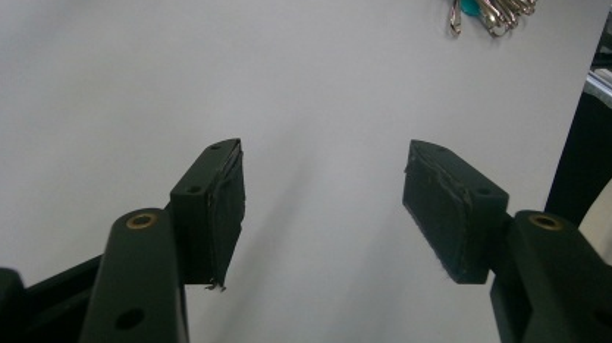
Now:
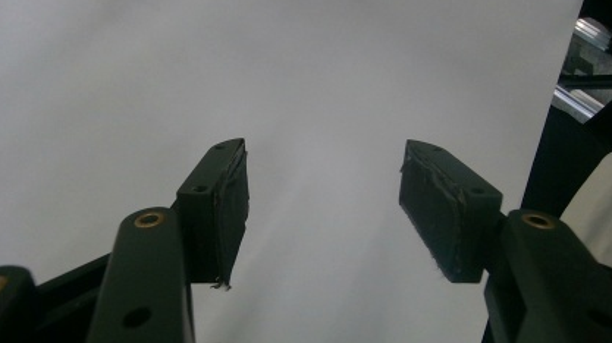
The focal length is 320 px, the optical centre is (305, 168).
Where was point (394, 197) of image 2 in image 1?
[397, 196]
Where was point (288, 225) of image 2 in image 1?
[286, 222]
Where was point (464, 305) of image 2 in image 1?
[471, 307]
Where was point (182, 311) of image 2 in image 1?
on the gripper
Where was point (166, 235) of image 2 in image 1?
on the gripper
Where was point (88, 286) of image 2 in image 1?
on the gripper
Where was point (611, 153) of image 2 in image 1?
out of view
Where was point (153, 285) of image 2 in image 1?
on the gripper
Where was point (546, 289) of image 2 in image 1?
on the gripper
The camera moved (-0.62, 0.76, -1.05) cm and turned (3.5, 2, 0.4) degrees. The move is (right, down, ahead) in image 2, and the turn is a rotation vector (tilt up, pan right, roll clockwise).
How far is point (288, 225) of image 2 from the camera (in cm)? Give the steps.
Same point in image 1: (286, 222)
Lens distortion: small
Without the rotation = (286, 222) rotated by (-3.5, -2, -0.4) degrees = (275, 243)
Parallax in y = 243 - 225 = 18 px
Pixels from centre = 243 - 168 = 75 px
Depth = (focal length × move down - pixels from centre × move ahead) / parallax = (320 × 0.76 - 75 × (-1.05)) / 18 = (243.2 - (-78.75)) / 18 = 321.95 / 18 = 17.9 cm
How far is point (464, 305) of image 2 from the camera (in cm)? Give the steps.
Same point in image 1: (471, 307)
Lens distortion: small
Without the rotation = (471, 307) rotated by (-3.5, -2, -0.4) degrees = (463, 327)
Parallax in y = 327 - 305 = 22 px
Pixels from centre = 327 - 168 = 159 px
Depth = (focal length × move down - pixels from centre × move ahead) / parallax = (320 × 0.76 - 159 × (-1.05)) / 22 = (243.2 - (-166.95)) / 22 = 410.15 / 22 = 18.6 cm
